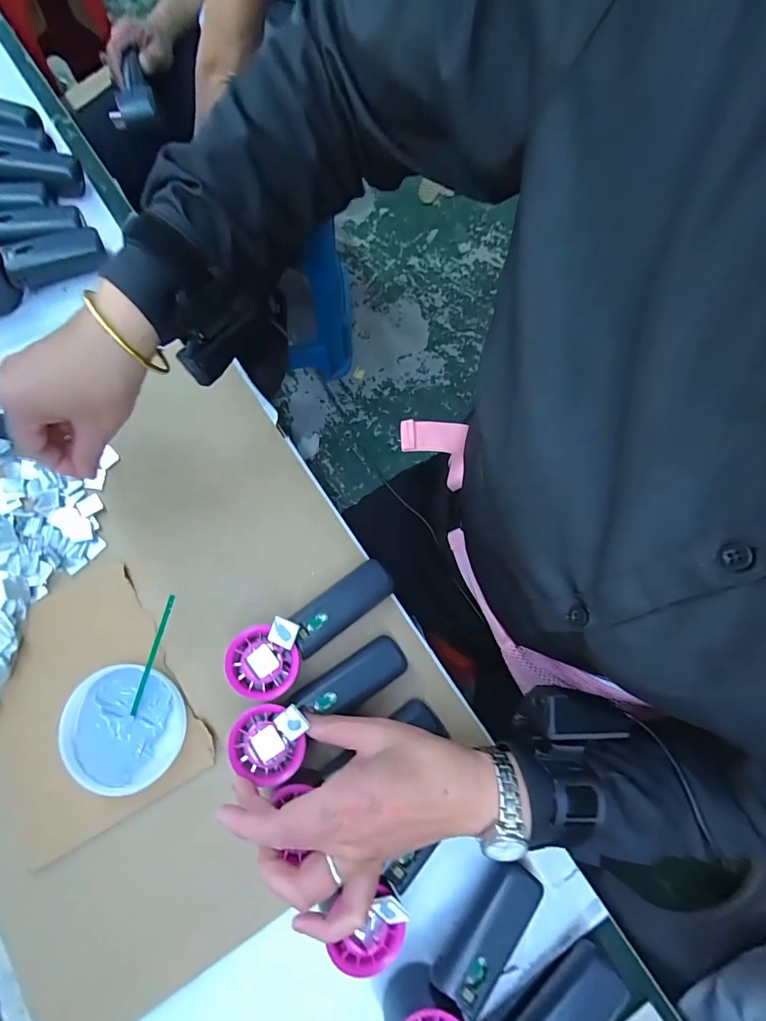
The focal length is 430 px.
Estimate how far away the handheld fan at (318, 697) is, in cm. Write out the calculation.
Opposite edges: (237, 775), (385, 636)
True span ≈ 16.0 cm
Span in the image = √((385 − 237)² + (775 − 636)²) = 203 px
Depth = focal length × true span / span in the image = 430 × 16.0 / 203 = 33.9 cm
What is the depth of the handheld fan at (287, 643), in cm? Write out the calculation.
Opposite edges: (233, 690), (372, 560)
True span ≈ 16.1 cm
Span in the image = √((372 − 233)² + (690 − 560)²) = 190 px
Depth = focal length × true span / span in the image = 430 × 16.1 / 190 = 36.4 cm
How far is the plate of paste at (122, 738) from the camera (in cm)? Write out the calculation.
Opposite edges: (122, 664), (122, 797)
True span ≈ 11.5 cm
Span in the image = 797 − 664 = 133 px
Depth = focal length × true span / span in the image = 430 × 11.5 / 133 = 37.2 cm
